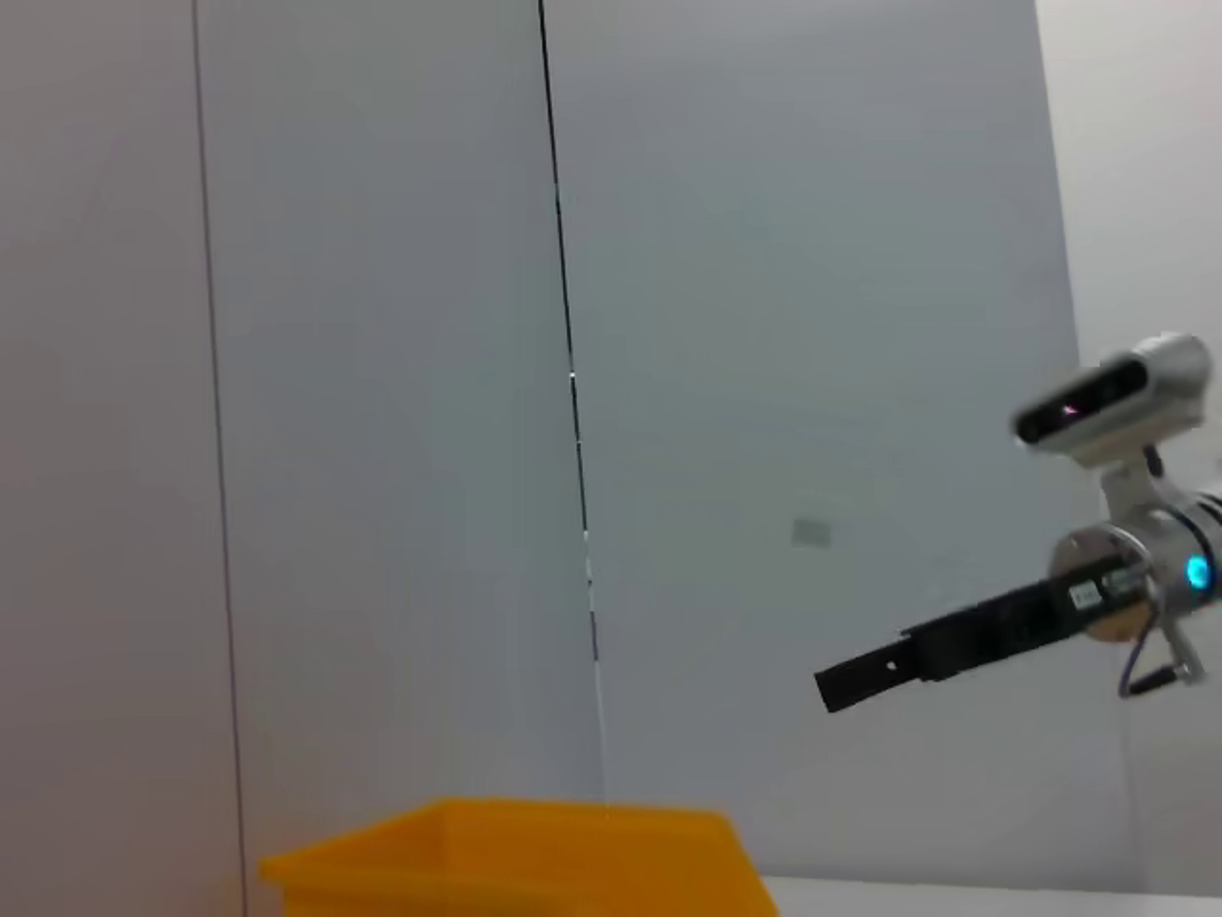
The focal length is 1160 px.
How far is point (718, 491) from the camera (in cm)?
94.2
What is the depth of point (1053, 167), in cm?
85.1
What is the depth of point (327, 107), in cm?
76.1
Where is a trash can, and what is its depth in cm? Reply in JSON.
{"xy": [518, 862], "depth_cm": 63.9}
